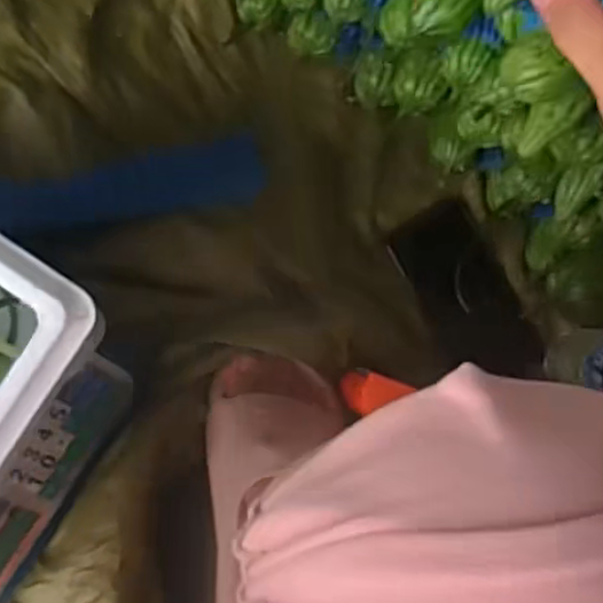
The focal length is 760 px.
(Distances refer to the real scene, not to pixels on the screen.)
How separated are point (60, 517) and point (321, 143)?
0.375 m

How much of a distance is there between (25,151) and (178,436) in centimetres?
26.4

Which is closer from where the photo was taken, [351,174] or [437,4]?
[437,4]

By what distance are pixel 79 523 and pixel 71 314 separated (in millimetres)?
269

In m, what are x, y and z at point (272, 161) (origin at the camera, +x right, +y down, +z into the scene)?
(-0.026, -0.117, 0.641)

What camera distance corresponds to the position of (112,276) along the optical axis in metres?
0.590

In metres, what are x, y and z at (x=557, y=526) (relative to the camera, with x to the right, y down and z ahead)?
(0.060, 0.054, 0.189)

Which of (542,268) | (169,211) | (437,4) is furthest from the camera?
(542,268)

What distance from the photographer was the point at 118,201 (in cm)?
59.6

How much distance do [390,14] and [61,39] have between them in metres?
0.270

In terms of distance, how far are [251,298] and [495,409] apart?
1.410ft

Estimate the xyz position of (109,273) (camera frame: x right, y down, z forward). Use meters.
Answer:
(-0.152, -0.022, 0.588)

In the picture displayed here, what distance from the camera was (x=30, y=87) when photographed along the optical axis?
62.9 centimetres

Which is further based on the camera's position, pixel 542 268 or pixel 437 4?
pixel 542 268

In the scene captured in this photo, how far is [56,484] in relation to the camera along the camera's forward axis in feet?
1.886

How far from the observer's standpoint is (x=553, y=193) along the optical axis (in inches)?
24.18

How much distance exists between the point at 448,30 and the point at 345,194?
16.3 centimetres

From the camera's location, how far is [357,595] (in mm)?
205

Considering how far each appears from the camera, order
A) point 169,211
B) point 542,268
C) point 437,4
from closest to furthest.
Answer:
point 437,4
point 169,211
point 542,268

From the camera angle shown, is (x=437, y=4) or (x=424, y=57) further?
(x=424, y=57)

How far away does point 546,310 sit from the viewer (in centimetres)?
68.8

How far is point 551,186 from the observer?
610 mm

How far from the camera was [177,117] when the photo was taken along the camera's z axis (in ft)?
2.079
